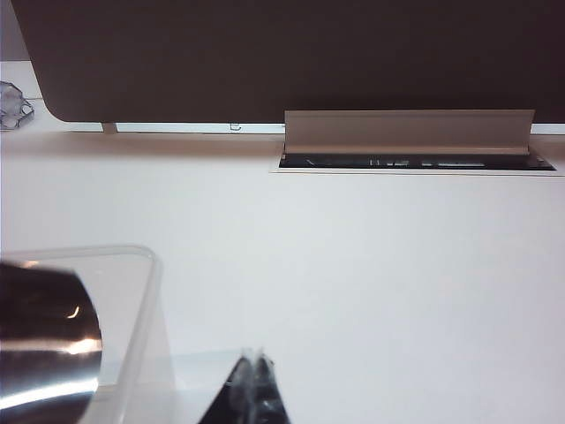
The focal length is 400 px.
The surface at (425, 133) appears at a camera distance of 61.2 centimeters.
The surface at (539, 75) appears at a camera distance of 56.6 centimeters.
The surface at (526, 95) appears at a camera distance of 58.3 centimeters.
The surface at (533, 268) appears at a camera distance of 36.3 centimeters.
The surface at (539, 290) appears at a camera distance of 33.8 centimeters.
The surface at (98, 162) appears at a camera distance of 59.9 centimeters.
